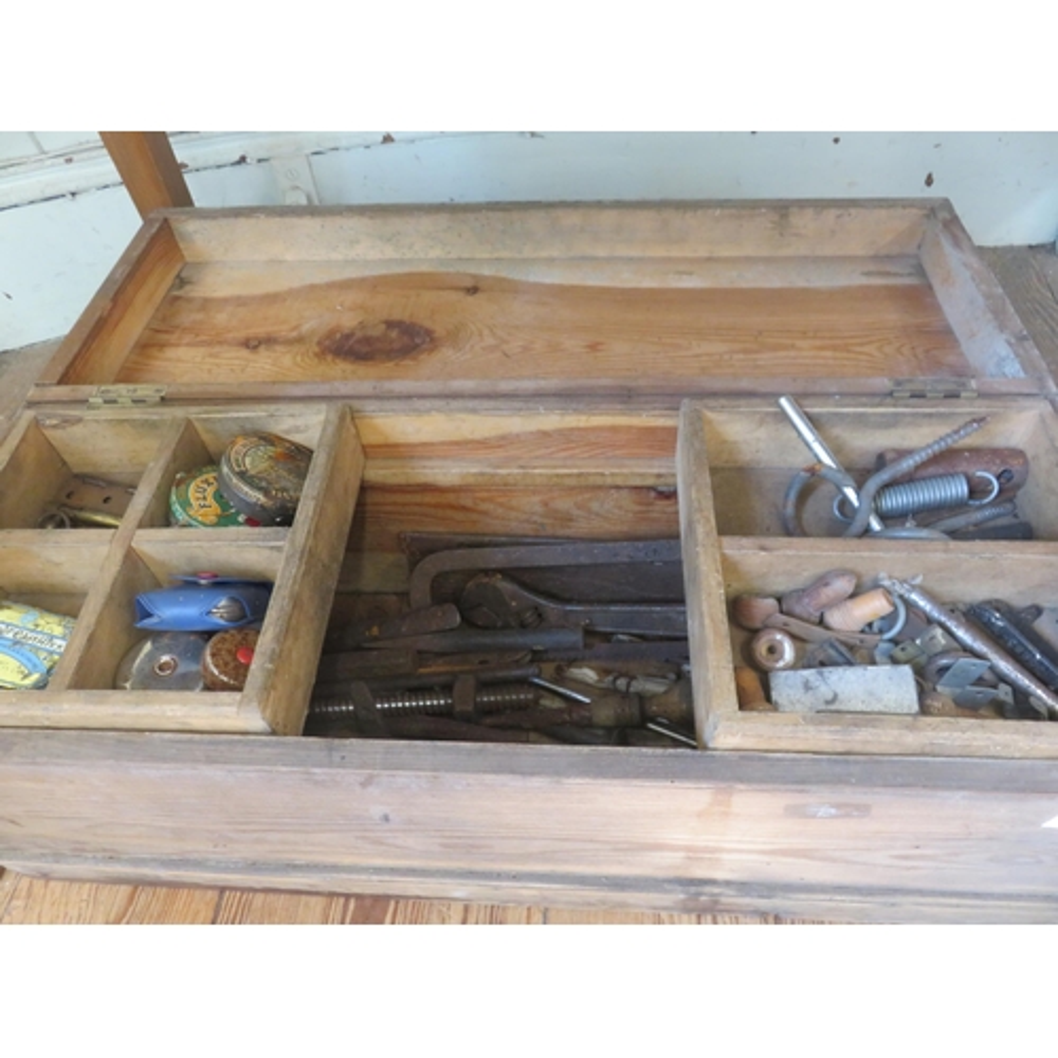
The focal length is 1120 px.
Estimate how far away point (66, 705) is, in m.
0.672
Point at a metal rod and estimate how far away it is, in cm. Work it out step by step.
Location: (819, 449)
Edges: (781, 396), (879, 527)
Size in pixels = √((879 - 781)² + (527 - 396)²) = 164 px
Physical size ≈ 11.4 cm
Depth = focal length × physical size / size in pixels = 1120 × 11.4 / 164 = 77.9 cm
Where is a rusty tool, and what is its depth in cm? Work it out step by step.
Location: (538, 559)
Edges: (411, 574), (680, 546)
Size in pixels = √((680 - 411)² + (574 - 546)²) = 270 px
Physical size ≈ 22.0 cm
Depth = focal length × physical size / size in pixels = 1120 × 22.0 / 270 = 91.3 cm
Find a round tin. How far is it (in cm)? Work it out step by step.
Location: (265, 477)
Edges: (240, 436), (290, 521)
Size in pixels = √((290 - 240)² + (521 - 436)²) = 99 px
Physical size ≈ 7.0 cm
Depth = focal length × physical size / size in pixels = 1120 × 7.0 / 99 = 79.2 cm
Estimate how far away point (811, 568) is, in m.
0.747
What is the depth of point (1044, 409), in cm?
78.6
